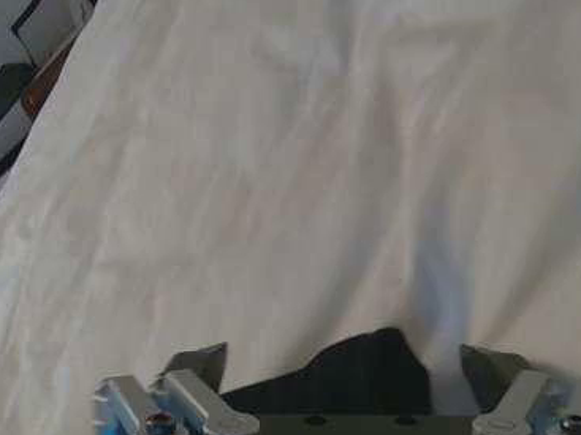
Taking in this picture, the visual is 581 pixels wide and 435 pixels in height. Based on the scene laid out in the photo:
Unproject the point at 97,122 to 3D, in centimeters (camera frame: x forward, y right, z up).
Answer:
(70.1, -21.5, 10.6)

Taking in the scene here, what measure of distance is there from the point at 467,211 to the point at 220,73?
13.06 inches

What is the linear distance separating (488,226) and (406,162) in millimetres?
78

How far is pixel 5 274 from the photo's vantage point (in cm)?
65.3

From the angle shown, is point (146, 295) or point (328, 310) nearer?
point (328, 310)

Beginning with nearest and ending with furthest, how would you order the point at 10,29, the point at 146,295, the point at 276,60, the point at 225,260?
the point at 225,260 < the point at 146,295 < the point at 276,60 < the point at 10,29

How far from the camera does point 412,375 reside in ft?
0.682

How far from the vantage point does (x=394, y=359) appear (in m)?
0.211

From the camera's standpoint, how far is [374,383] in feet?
0.669

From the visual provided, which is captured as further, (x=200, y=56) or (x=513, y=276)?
(x=200, y=56)

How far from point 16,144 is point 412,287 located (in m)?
3.637

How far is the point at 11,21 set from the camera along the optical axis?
3.778m

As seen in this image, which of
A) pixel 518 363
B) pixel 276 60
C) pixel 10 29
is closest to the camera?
pixel 518 363

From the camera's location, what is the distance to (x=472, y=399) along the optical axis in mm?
191

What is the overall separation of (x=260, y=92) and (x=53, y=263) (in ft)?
0.798

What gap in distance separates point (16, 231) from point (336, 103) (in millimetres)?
478

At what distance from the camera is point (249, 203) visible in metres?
0.383

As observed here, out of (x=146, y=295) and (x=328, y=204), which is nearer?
(x=328, y=204)

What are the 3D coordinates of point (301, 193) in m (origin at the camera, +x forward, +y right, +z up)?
(0.345, 0.007, 0.013)

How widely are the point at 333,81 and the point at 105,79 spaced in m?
0.473

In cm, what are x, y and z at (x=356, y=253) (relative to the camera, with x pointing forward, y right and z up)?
(27.8, 3.0, -1.6)

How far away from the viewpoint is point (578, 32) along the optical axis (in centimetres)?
23.6

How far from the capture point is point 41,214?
0.673 meters
